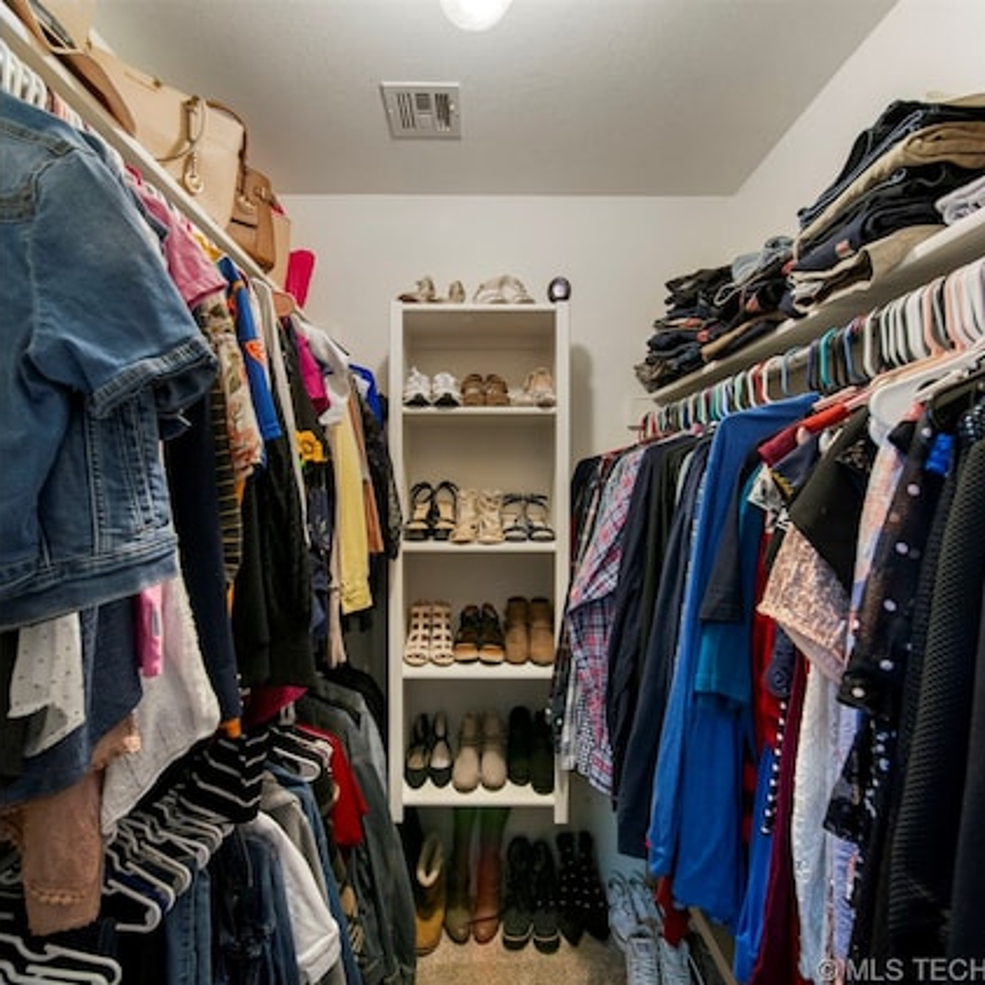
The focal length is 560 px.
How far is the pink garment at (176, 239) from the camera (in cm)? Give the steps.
Edge pixels: (129, 171), (204, 303)
Real size ≈ 16.3 cm
Size in pixels = √((204 − 129)² + (303 − 171)²) = 152 px
Distance from the camera = focal length × real size / size in pixels = 560 × 16.3 / 152 = 60.1 cm
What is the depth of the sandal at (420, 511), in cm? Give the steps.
Edge pixels: (420, 481), (416, 541)
Real size ≈ 16.5 cm
Size in pixels = √((420 − 416)² + (541 − 481)²) = 60 px
Distance from the camera = focal length × real size / size in pixels = 560 × 16.5 / 60 = 154.0 cm
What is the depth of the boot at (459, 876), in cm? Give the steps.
Edge pixels: (466, 809), (457, 944)
Real size ≈ 37.6 cm
Size in pixels = √((466 − 457)² + (944 − 809)²) = 135 px
Distance from the camera = focal length × real size / size in pixels = 560 × 37.6 / 135 = 156.0 cm
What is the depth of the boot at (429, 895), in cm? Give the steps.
Edge pixels: (429, 834), (431, 953)
Real size ≈ 31.7 cm
Size in pixels = √((431 − 429)² + (953 − 834)²) = 119 px
Distance from the camera = focal length × real size / size in pixels = 560 × 31.7 / 119 = 149.2 cm
